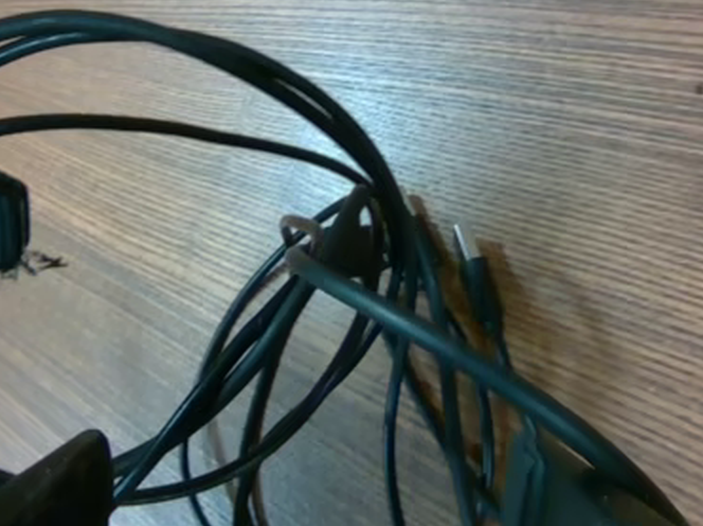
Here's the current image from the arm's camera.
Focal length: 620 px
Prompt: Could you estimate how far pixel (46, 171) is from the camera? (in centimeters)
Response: 32.0 cm.

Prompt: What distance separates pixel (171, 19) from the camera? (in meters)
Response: 0.290 m.

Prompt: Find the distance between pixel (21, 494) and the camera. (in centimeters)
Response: 6.9 cm.

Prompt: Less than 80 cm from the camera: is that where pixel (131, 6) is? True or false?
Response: True.

